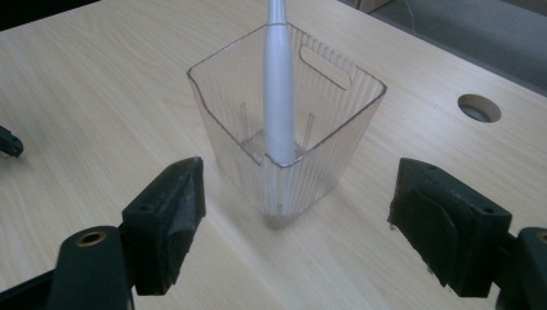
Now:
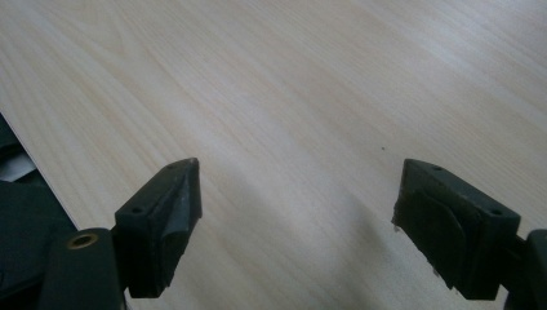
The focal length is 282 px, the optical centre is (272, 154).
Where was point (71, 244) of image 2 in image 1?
on the gripper
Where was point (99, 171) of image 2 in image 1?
out of view
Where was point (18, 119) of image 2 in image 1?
out of view
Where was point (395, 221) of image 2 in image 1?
on the gripper
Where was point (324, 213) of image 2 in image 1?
out of view
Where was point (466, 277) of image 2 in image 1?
on the gripper
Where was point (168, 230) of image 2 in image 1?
on the gripper
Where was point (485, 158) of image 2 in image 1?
out of view
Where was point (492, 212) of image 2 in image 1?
on the gripper
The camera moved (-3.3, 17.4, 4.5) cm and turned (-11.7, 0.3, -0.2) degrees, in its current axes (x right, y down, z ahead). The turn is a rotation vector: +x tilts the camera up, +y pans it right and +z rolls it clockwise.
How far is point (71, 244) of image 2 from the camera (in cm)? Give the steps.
Same point in image 1: it moves with the camera, so can't triangulate
Depth ≈ 6.0 cm
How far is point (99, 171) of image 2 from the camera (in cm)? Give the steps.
Same point in image 1: out of view, so can't triangulate
Depth ≈ 12.6 cm
